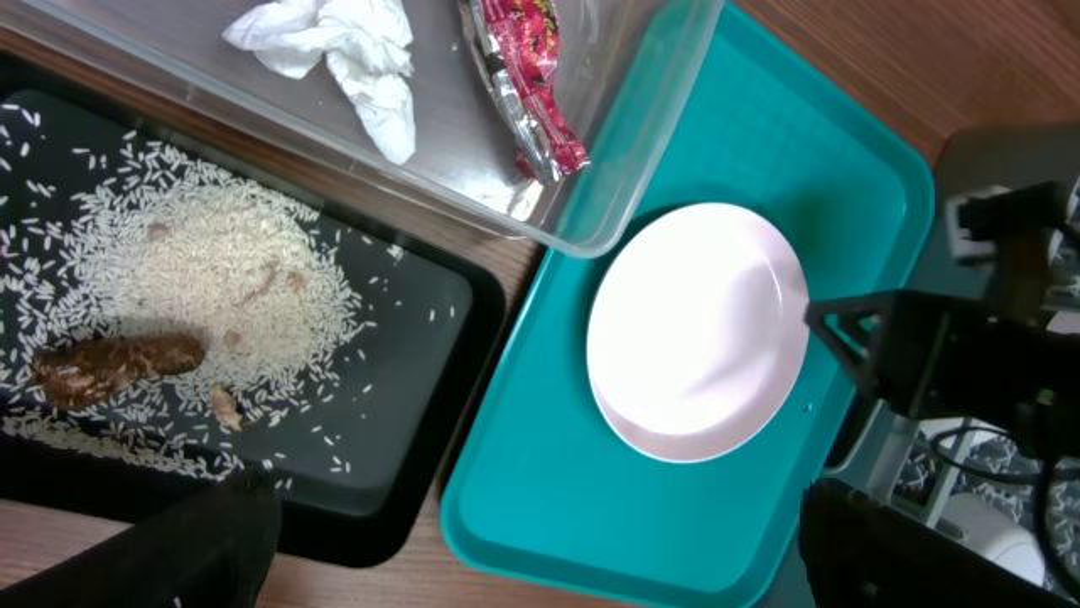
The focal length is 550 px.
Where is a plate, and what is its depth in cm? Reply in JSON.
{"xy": [699, 335], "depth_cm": 40.3}
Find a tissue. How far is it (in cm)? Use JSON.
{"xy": [294, 31], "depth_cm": 25.3}
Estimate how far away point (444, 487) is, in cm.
35.4
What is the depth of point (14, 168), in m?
0.255
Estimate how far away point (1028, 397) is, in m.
0.263
